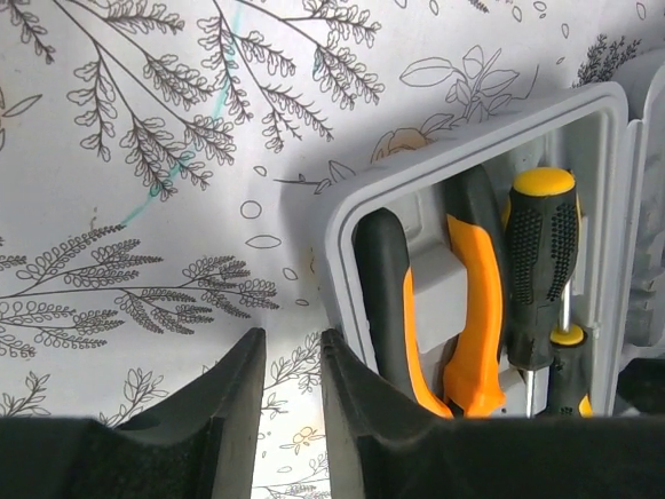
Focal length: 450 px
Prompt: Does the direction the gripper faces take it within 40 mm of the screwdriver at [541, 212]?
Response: no

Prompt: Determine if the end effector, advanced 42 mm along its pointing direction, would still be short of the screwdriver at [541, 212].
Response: no

